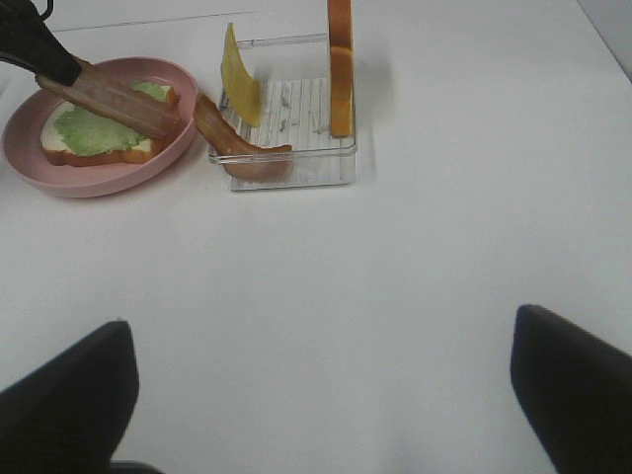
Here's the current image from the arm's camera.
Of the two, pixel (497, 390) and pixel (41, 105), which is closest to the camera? pixel (497, 390)
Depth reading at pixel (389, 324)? roughly 37.0 cm
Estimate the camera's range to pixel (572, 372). roughly 9.6 cm
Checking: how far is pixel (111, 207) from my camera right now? roughly 47.7 cm
